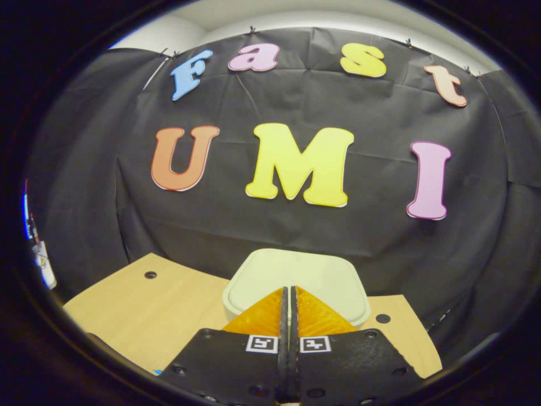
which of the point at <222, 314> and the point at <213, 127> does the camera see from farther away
the point at <213, 127>
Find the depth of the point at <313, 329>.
about 7.5 centimeters
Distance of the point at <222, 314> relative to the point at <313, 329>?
about 50.6 centimeters
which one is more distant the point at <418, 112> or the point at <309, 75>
the point at <309, 75>
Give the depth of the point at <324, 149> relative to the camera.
about 54.1 centimeters
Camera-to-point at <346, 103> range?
about 49.9 centimeters
